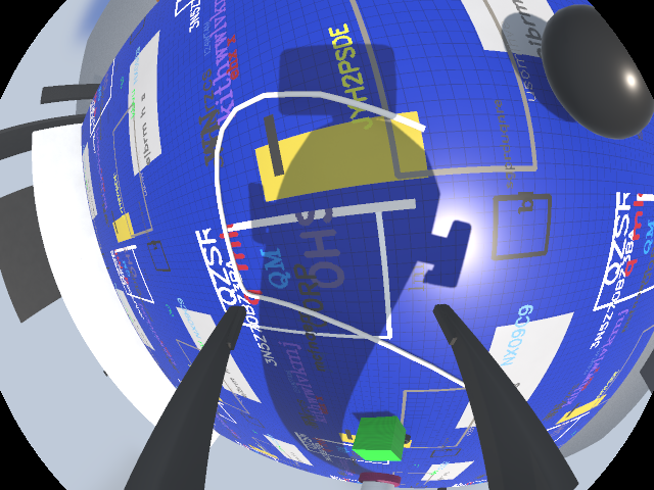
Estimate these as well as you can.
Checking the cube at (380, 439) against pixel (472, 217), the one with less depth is pixel (472, 217).
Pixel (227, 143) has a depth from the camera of 0.13 m.
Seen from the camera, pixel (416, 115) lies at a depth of 0.09 m.
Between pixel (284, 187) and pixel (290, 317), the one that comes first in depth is pixel (284, 187).
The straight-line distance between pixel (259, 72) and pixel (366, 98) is 0.07 m.
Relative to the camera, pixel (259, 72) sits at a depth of 0.10 m.
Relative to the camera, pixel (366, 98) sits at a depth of 0.09 m.
